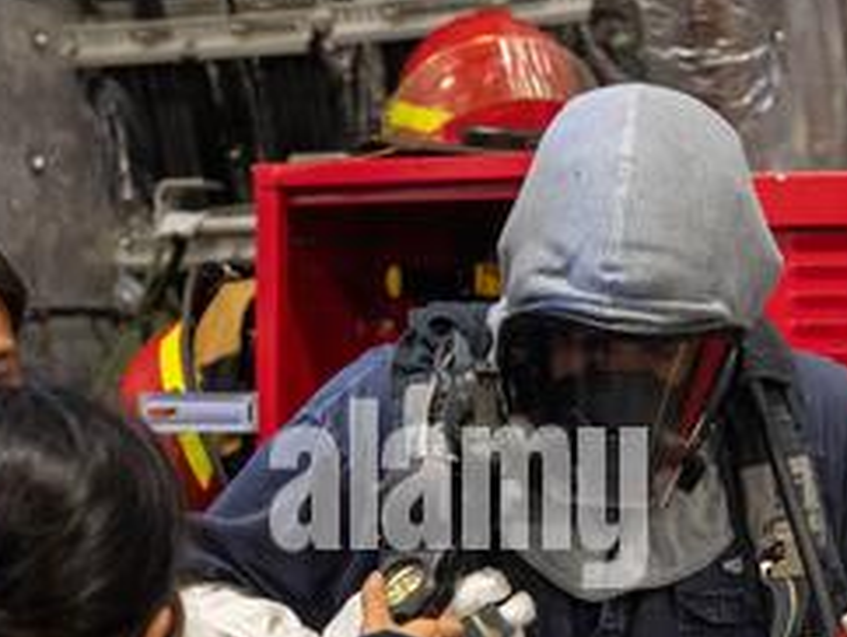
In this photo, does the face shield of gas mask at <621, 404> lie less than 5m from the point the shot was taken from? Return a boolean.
true
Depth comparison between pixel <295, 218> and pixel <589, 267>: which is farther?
pixel <295, 218>
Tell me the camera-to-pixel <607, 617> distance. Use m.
2.32m
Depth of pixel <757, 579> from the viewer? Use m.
2.34m
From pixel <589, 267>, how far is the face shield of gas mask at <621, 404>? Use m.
0.14m
